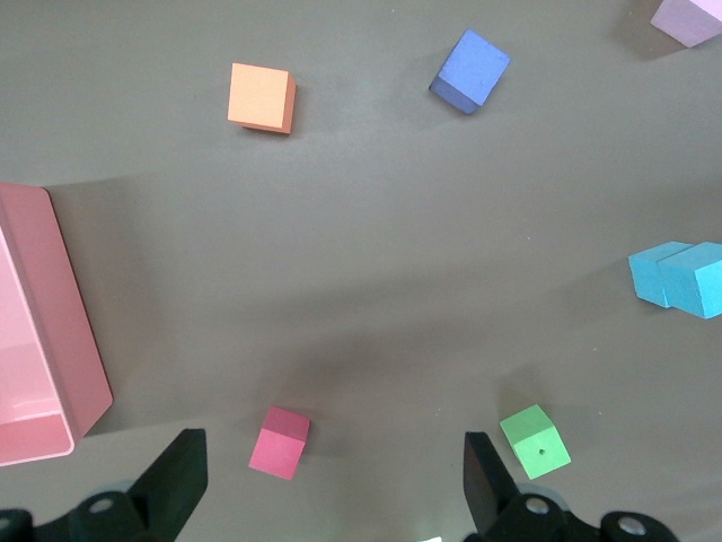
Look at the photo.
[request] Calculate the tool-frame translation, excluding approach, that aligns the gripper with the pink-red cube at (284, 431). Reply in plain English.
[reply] To line the gripper up with the pink-red cube at (284, 431) in its own frame, it should move 9.3 centimetres left and 17.3 centimetres down.
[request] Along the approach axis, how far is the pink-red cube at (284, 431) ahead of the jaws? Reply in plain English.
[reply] Ignoring sideways offset, the pink-red cube at (284, 431) is ahead of the fingertips along the approach axis by 38.5 centimetres.
